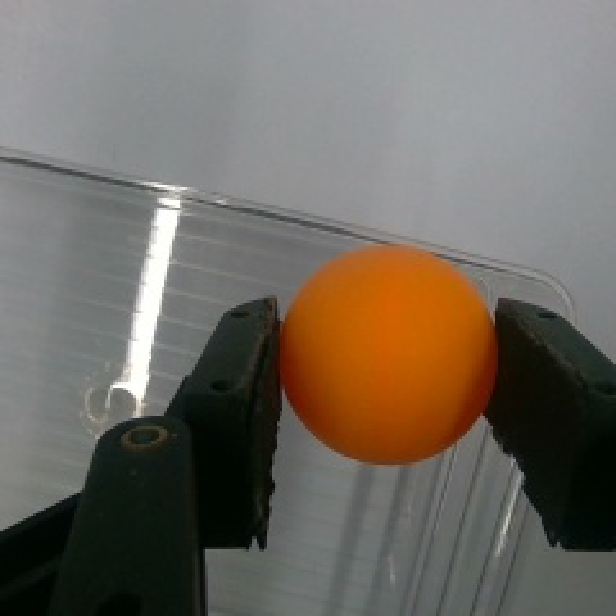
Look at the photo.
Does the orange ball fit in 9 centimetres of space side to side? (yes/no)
yes

